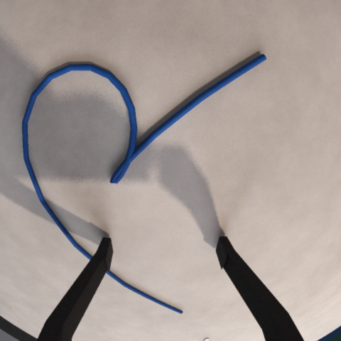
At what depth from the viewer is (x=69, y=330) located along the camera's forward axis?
0.270 feet

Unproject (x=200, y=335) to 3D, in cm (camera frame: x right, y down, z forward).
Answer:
(5.2, 25.7, 24.8)

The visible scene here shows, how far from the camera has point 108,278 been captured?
0.563 feet

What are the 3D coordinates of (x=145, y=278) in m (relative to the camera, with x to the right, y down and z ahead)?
(-0.022, 0.101, 0.174)

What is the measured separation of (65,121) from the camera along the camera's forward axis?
0.368 ft

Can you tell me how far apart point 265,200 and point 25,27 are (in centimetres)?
20.7

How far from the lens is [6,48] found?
8.7 centimetres

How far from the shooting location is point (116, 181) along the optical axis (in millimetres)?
127

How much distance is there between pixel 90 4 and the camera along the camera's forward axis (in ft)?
0.278

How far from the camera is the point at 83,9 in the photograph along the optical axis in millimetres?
85

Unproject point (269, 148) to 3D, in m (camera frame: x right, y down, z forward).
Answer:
(0.067, -0.015, 0.129)

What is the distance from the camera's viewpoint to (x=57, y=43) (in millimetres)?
92

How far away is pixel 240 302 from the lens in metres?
0.208
